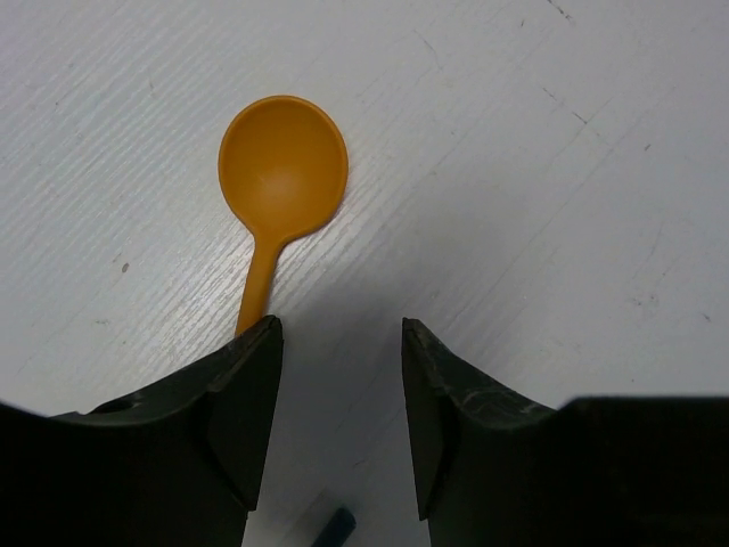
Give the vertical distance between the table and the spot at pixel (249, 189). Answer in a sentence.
Its height is 0.0 centimeters.
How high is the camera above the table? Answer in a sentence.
The camera is at 15.3 centimeters.
